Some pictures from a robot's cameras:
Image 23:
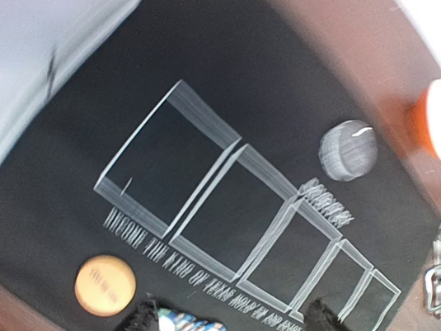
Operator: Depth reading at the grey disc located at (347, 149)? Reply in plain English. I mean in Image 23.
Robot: The grey disc located at (347, 149) is at a depth of 26.8 centimetres.
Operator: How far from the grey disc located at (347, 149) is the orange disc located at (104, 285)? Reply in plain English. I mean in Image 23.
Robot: The estimated distance from the grey disc located at (347, 149) to the orange disc located at (104, 285) is 26.2 centimetres.
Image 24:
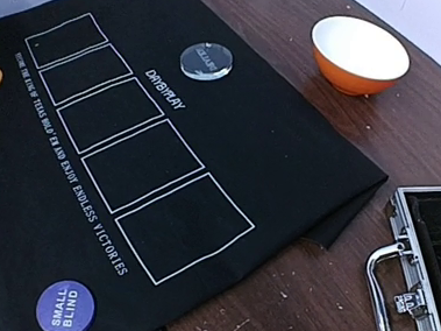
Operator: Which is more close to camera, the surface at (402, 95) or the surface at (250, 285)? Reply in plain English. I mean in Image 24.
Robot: Measured from the camera, the closer of the surface at (402, 95) and the surface at (250, 285) is the surface at (250, 285).
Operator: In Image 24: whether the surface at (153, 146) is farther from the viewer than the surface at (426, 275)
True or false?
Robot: true
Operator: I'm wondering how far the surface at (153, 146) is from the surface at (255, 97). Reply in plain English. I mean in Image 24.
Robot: The 3D distance between the surface at (255, 97) and the surface at (153, 146) comes to 12.3 centimetres.
